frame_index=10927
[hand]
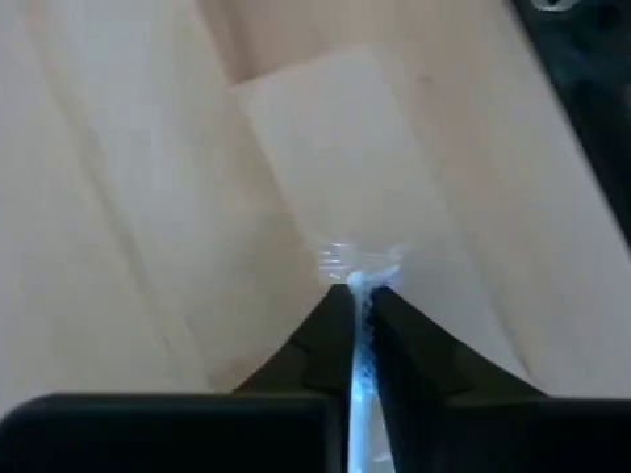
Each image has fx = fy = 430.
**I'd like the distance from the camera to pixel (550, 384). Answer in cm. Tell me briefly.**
The distance between the lens and pixel (550, 384) is 12.5 centimeters.

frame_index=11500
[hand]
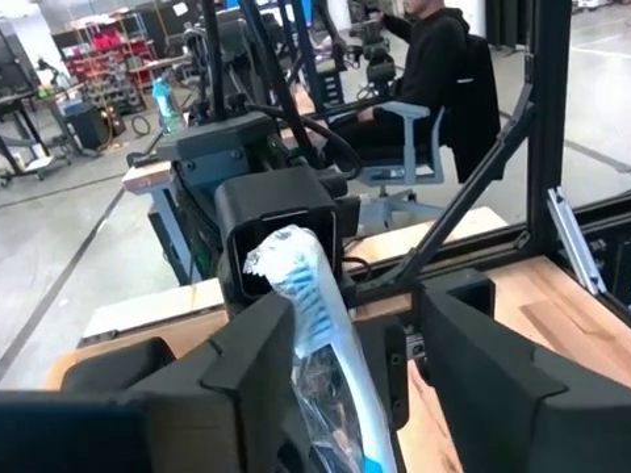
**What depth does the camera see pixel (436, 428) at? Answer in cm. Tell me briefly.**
Looking through the camera, pixel (436, 428) is about 44.8 centimeters away.

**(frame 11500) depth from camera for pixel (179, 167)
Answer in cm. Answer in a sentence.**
The distance from the camera to pixel (179, 167) comes out to 22.9 centimeters.

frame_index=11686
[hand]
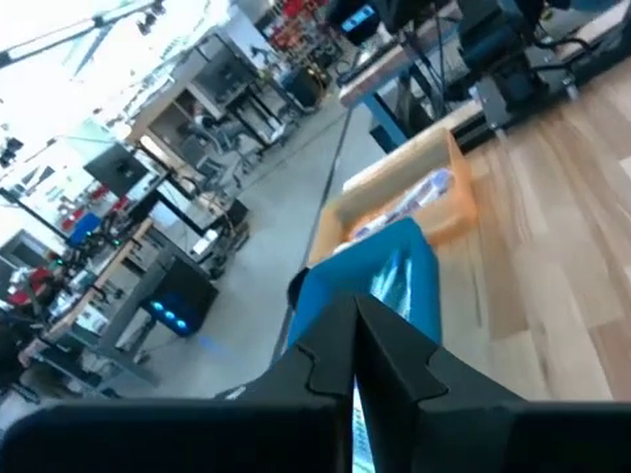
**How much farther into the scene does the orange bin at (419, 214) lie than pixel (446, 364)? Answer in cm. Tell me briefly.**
Depth-wise, the orange bin at (419, 214) exceeds pixel (446, 364) by 49.9 centimeters.

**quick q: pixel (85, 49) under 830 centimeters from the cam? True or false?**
True.

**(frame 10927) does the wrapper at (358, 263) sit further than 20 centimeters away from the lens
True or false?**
False.

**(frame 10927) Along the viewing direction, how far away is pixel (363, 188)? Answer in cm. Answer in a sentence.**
As far as I can tell, pixel (363, 188) is 12.3 centimeters from the camera.

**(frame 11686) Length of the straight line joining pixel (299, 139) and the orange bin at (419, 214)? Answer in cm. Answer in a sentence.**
The Euclidean distance from pixel (299, 139) to the orange bin at (419, 214) measures 533.4 centimeters.

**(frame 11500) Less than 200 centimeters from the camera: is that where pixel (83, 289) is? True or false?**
False.

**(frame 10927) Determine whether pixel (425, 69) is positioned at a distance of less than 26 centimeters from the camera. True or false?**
True.

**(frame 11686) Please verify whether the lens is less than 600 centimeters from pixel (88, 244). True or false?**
True.

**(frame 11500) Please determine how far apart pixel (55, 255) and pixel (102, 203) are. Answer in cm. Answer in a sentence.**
The direct distance between pixel (55, 255) and pixel (102, 203) works out to 95.7 centimeters.

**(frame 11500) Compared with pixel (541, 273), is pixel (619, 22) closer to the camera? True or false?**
False.

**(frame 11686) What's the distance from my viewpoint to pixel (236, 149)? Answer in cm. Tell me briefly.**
Pixel (236, 149) is at a depth of 571.7 centimeters.

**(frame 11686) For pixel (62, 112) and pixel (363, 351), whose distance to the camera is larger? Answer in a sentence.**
Between pixel (62, 112) and pixel (363, 351), the one lying at greater depth is pixel (62, 112).

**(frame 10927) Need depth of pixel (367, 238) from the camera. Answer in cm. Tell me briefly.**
Pixel (367, 238) lies at roughly 12.1 centimeters from the camera.

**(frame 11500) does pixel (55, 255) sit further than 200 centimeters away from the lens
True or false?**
True.

